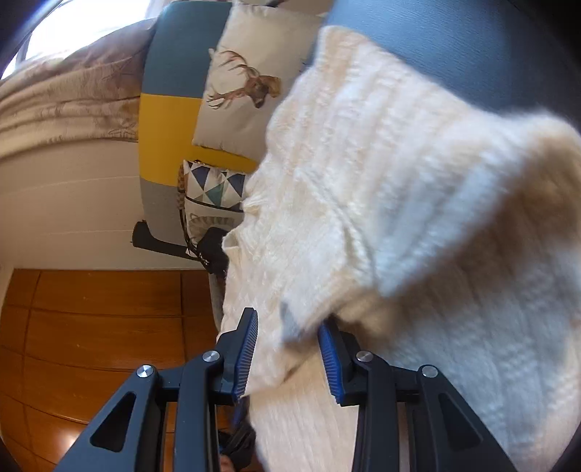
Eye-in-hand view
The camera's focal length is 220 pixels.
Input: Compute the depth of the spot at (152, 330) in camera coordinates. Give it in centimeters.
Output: 108.7 centimeters
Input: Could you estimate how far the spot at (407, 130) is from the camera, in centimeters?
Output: 6.2 centimeters
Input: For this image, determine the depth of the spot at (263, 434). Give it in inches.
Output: 9.1 inches
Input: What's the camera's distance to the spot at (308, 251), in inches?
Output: 4.7 inches
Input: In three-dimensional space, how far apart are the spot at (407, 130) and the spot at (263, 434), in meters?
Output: 0.345 meters
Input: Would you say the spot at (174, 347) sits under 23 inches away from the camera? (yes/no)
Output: no
